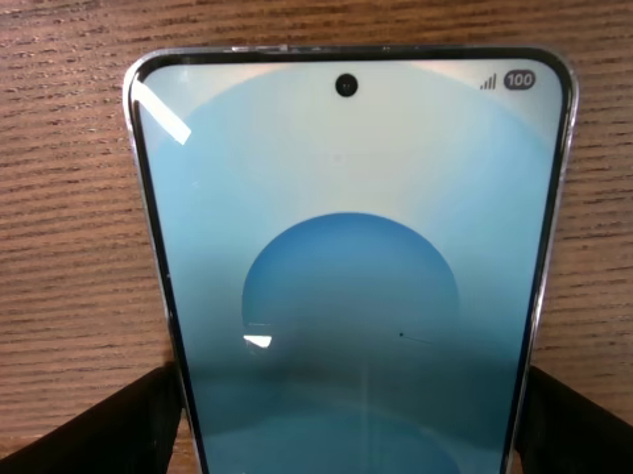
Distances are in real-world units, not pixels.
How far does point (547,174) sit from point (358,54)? ~37 millimeters
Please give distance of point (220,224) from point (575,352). ~81 millimeters
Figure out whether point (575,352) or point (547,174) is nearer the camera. Point (547,174)
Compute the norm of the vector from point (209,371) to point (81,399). ~40 millimeters
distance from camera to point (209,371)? ~88 millimeters
